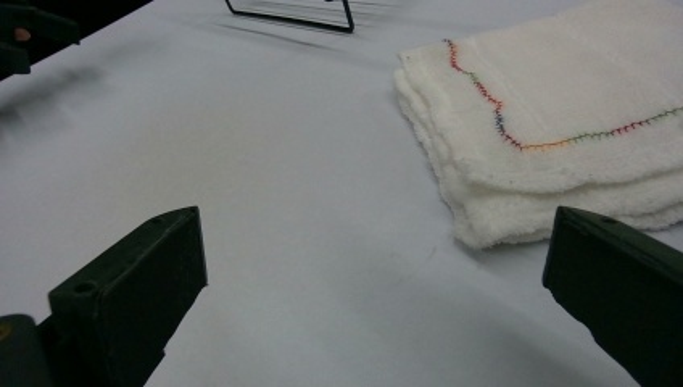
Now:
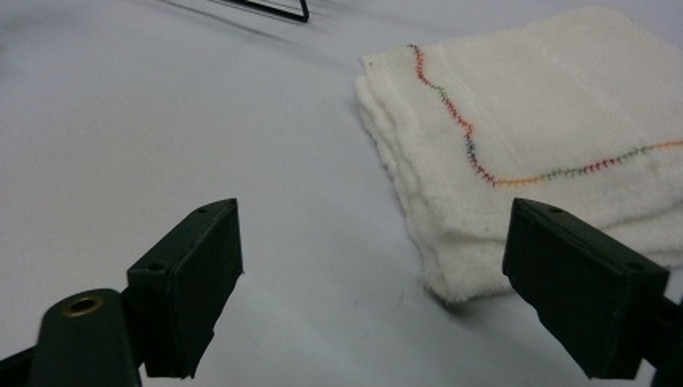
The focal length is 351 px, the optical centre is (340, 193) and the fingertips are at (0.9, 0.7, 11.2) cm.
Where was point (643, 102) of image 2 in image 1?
[676, 69]
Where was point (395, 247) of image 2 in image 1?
[428, 210]
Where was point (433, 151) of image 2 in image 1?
[464, 125]
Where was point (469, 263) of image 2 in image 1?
[494, 211]
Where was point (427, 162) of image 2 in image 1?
[458, 133]
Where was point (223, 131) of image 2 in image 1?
[276, 124]
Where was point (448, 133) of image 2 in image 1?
[478, 109]
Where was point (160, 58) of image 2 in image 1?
[225, 71]
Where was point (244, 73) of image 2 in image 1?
[296, 77]
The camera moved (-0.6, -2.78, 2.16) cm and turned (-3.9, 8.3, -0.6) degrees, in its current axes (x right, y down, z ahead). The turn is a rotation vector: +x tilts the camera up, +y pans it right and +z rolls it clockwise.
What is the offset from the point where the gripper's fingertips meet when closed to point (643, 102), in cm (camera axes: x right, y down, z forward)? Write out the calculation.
In image 1: (676, 69)
Lens distortion: small
With the camera's turn undone = (676, 69) rotated by (3.9, -8.3, 0.6) degrees = (598, 61)
Disparity in x = 598 - 643 = -45 px
Pixels from centre = 598 - 340 = 258 px
Depth = (focal length * move right - pixels from centre * move ahead) / disparity = (351 * (-0.6) - 258 * 2.16) / (-45) = (-210.6 - 557.28) / (-45) = -767.88 / (-45) = 17.1 cm
Right of the camera: about 14.9 cm
Down from the camera: about -4.5 cm
From the fingertips = (right, down, depth) - fingertips = (14.9, -4.5, 17.1) - (0.9, 0.7, 11.2) = (14.0, -5.2, 5.9) cm
Would closing now pinch that exact spot? no
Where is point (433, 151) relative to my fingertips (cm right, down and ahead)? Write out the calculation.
In image 1: (464, 125)
Lens distortion: small
With the camera's turn undone = (464, 125) rotated by (3.9, -8.3, 0.6) degrees = (411, 104)
Disparity in y = 104 - 151 = -47 px
Pixels from centre = 104 - 193 = -89 px
Depth = (focal length * move down - pixels from centre * move ahead) / disparity = (351 * (-2.78) - (-89) * 2.16) / (-47) = (-975.78 - (-192.24)) / (-47) = -783.54 / (-47) = 16.7 cm
Right of the camera = (x - centre x) * depth / focal length = (433 - 340) * 16.7 / 351 = 4.4 cm
Down from the camera = (y - centre y) * depth / focal length = (151 - 193) * 16.7 / 351 = -2.0 cm
From the fingertips = (right, down, depth) - fingertips = (4.4, -2.0, 16.7) - (0.9, 0.7, 11.2) = (3.5, -2.7, 5.5) cm
Would closing now pinch that exact spot? no
